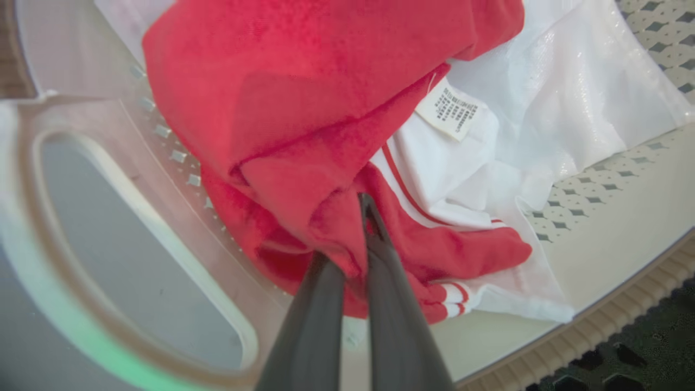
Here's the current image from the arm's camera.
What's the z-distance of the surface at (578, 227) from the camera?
About 5.5 inches.

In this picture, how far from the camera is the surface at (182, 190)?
About 4.1 inches.

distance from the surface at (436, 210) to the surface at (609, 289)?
About 3.1 inches.

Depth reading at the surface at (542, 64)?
About 6.8 inches.

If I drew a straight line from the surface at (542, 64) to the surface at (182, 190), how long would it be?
About 8.8 inches.

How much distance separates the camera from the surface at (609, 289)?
About 4.2 inches.

